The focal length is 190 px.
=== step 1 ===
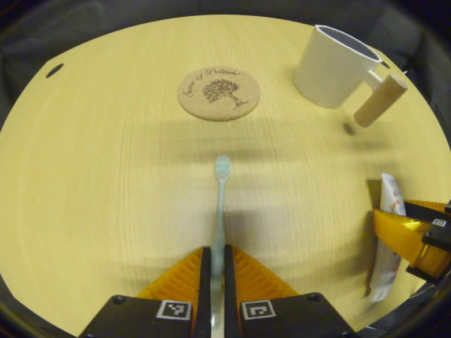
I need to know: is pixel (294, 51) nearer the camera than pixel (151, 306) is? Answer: no
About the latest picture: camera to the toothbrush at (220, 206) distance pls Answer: 17 centimeters
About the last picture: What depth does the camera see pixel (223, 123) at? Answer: 20 centimeters
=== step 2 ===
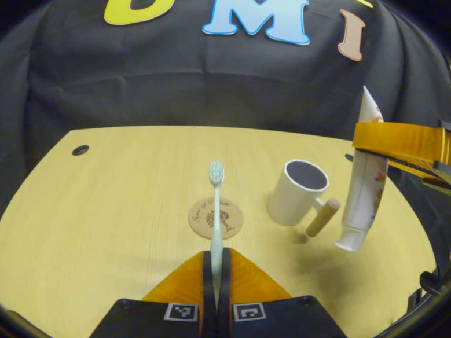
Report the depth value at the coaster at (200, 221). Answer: 32 centimeters
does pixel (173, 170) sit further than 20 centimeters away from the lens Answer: yes
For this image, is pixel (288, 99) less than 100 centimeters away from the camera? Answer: yes
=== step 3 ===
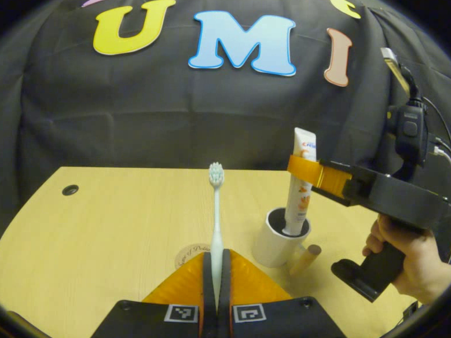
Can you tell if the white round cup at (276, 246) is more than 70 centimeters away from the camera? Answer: no
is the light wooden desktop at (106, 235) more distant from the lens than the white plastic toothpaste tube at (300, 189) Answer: yes
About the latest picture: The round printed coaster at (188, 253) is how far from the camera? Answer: 33 centimeters
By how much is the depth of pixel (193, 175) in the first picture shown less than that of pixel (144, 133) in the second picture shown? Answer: 40 centimeters
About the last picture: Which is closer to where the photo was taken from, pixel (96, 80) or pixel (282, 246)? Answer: pixel (282, 246)
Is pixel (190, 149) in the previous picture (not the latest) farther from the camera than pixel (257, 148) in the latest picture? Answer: no
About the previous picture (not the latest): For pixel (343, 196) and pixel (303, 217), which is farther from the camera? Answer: pixel (343, 196)
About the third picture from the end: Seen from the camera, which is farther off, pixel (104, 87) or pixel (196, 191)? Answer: pixel (104, 87)
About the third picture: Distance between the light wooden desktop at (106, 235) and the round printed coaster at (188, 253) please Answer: 19 centimeters
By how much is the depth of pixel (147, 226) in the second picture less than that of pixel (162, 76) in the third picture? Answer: 27 centimeters
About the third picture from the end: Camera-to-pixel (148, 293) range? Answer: 8 centimeters
